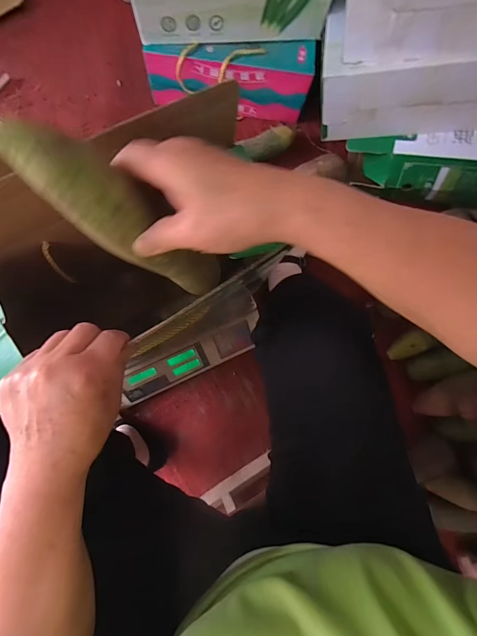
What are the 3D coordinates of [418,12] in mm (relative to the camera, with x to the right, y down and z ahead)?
(260, -443, 469)

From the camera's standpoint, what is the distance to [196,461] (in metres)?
0.683

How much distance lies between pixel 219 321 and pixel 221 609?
42.9cm

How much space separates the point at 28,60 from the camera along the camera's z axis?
2.498 ft

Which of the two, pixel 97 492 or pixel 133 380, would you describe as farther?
pixel 133 380

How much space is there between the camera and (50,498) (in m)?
0.218

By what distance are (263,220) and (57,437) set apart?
192mm

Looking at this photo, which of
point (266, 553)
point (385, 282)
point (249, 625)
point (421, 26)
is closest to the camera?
point (385, 282)

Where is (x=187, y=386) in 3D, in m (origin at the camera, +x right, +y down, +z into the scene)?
(-0.109, 0.147, 0.695)

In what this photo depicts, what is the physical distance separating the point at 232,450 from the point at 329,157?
670mm

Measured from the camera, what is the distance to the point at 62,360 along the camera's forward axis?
0.715ft

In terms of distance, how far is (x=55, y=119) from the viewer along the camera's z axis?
29.14 inches

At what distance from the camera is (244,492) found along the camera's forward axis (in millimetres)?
651

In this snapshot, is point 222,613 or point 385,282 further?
point 222,613

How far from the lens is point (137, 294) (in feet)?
1.814

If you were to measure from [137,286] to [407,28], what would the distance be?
1.906 feet

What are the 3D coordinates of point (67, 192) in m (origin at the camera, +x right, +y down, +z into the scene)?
(-0.105, -0.077, 0.198)

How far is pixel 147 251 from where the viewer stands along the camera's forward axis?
0.233m

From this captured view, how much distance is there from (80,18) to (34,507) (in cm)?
99.4

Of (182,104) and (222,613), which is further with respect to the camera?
(182,104)

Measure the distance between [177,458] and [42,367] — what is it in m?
0.528

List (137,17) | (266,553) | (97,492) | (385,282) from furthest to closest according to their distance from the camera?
(137,17) > (97,492) > (266,553) > (385,282)

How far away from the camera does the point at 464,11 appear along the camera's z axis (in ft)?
1.510
